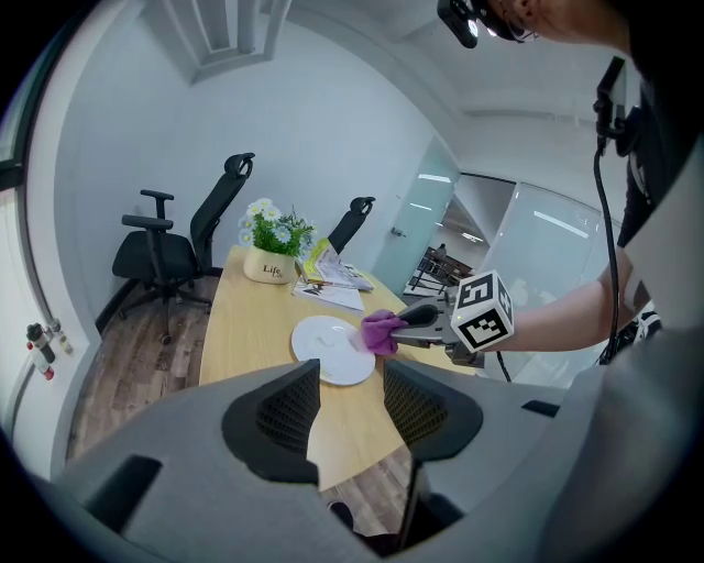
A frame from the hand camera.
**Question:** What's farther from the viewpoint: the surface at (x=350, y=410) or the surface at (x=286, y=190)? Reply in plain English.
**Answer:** The surface at (x=286, y=190) is further away.

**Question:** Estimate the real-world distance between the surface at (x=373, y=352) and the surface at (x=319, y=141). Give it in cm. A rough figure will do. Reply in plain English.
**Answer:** Roughly 167 cm.

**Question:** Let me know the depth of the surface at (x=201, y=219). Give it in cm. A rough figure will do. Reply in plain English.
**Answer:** Roughly 78 cm.

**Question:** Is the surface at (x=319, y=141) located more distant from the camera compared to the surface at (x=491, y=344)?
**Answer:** Yes

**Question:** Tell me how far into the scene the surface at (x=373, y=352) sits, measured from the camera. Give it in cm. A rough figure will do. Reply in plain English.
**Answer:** Its depth is about 30 cm.

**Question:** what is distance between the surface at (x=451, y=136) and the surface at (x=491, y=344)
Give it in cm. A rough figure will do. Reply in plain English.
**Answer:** The distance is about 293 cm.

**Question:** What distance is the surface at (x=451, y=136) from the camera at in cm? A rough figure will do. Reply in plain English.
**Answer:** It's 175 cm away.

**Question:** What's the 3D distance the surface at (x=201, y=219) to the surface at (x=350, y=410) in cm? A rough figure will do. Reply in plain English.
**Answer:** approx 121 cm

